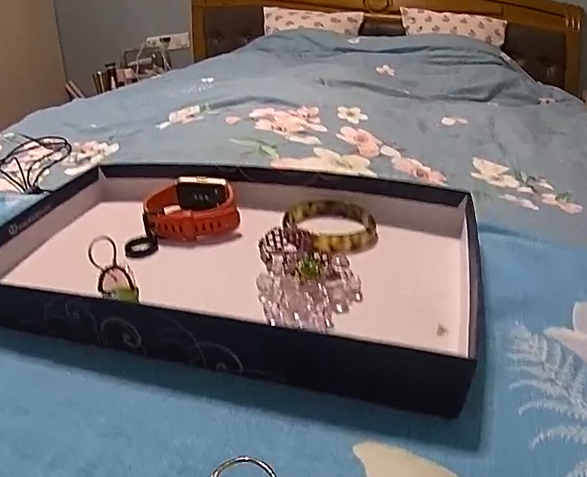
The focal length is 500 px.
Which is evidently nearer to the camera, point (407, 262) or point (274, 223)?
point (407, 262)

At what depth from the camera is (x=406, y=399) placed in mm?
189

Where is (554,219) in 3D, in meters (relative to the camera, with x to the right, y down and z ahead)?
(0.346, -0.046, 0.606)

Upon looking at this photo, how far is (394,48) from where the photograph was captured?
6.043 ft

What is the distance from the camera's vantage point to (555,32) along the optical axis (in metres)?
1.842

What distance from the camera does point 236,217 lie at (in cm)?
33.4

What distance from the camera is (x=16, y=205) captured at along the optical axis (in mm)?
412

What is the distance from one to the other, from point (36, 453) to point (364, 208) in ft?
0.865

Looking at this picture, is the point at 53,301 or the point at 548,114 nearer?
the point at 53,301

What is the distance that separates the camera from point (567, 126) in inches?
46.85

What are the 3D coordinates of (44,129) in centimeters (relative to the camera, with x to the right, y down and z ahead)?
(-62.4, -31.9, 117.2)

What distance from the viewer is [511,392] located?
0.202 m

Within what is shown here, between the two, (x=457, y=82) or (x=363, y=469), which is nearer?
(x=363, y=469)

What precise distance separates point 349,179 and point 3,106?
2660 millimetres

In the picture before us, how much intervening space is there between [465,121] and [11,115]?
2.365m

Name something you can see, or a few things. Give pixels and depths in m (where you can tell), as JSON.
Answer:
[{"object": "headboard", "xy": [385, 2], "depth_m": 2.049}, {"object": "small silver ring", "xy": [242, 468]}]

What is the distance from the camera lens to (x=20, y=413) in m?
0.188

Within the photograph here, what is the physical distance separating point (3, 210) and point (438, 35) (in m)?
1.867
